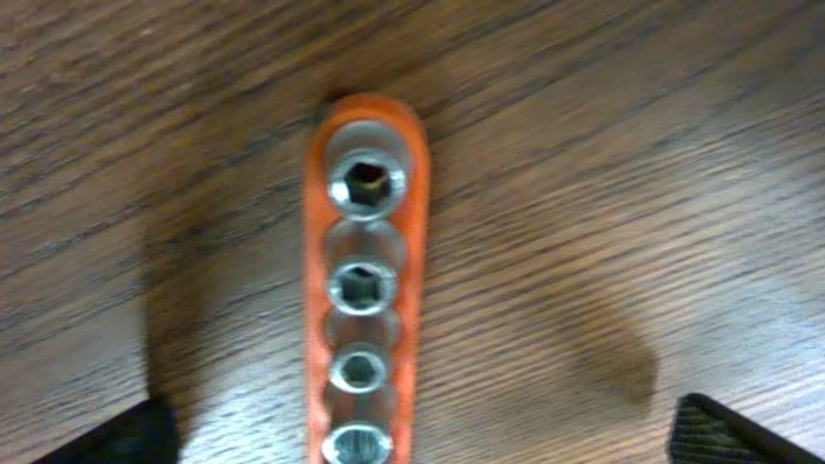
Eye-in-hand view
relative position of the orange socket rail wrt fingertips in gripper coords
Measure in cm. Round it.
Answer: 1 left, 6 up, 0 back
